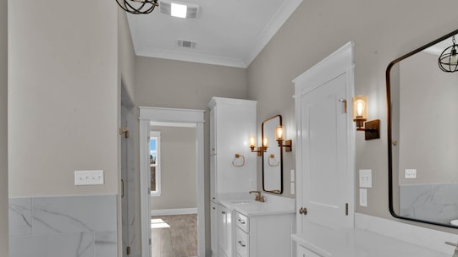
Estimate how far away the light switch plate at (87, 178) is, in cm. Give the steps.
Edge pixels: (73, 178), (103, 177)
Real size ≈ 24.7 cm
Size in the image = √((103 - 73)² + (178 - 177)²) = 30 px
Focal length ≈ 300 px
Depth = focal length · real size / size in the image = 300 · 24.7 / 30 = 247.0 cm
